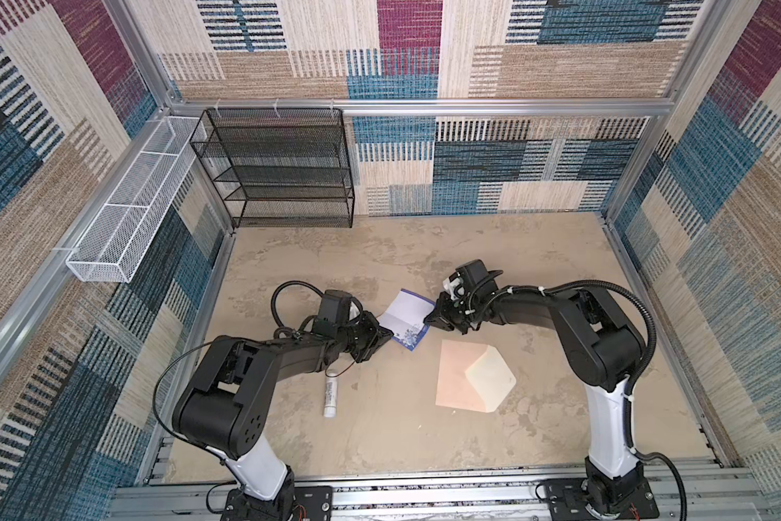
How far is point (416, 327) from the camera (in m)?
0.991
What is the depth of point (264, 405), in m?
0.506
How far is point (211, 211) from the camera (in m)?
1.179
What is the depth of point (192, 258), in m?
1.068
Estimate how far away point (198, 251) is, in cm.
109.7
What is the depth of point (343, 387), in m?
0.893
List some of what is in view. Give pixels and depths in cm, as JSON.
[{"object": "black wire shelf rack", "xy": [273, 166], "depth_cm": 111.6}, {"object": "white wire mesh basket", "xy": [156, 173], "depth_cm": 84.9}]
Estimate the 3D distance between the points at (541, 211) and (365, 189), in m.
0.560
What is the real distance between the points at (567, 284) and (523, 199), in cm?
67.6
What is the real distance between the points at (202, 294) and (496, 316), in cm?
82.3
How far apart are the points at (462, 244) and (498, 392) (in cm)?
43.7
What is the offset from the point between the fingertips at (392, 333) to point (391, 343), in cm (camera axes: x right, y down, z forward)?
-0.1, 2.1, -1.1
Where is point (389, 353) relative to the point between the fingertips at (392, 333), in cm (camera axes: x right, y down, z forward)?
-0.7, 4.8, 0.8
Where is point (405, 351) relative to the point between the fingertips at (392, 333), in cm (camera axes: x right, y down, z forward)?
3.2, 3.9, -1.2
